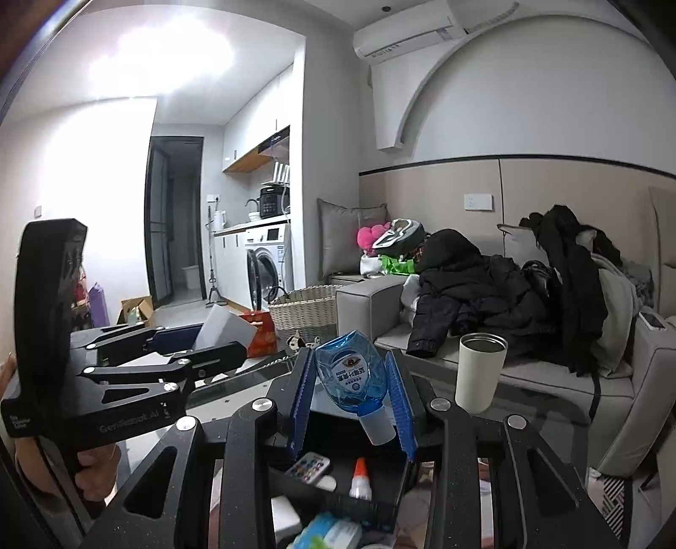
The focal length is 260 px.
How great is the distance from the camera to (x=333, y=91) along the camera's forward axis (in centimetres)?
149.3

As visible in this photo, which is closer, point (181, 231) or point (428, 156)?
point (428, 156)

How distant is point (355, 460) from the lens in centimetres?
30.4

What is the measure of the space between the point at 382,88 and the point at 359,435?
2050 millimetres

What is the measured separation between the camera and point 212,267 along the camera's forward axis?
2868 millimetres

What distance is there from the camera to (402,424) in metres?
0.08

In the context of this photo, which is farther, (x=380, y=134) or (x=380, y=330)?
(x=380, y=134)

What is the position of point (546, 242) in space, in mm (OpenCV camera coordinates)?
(723, -186, 744)

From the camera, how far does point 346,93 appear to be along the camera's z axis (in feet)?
5.17

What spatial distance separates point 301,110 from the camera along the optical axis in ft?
4.47

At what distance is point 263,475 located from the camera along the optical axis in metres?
0.05

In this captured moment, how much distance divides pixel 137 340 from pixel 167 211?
3.60 metres

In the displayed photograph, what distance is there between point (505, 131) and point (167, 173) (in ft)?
12.28

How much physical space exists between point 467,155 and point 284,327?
1442mm

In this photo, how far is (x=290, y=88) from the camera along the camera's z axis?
54.87 inches

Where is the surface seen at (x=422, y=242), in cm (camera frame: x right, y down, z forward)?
(40.1, -28.3, 140.1)

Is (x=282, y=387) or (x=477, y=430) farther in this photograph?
(x=282, y=387)

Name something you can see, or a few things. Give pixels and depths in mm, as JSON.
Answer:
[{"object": "white adapter", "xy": [224, 332], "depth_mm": 161}, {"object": "remote", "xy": [307, 467], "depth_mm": 288}, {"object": "worktop", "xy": [237, 380], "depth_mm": 530}, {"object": "tumbler", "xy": [482, 372], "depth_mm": 360}, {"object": "blue eye-drop bottle", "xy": [353, 374], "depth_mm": 116}]
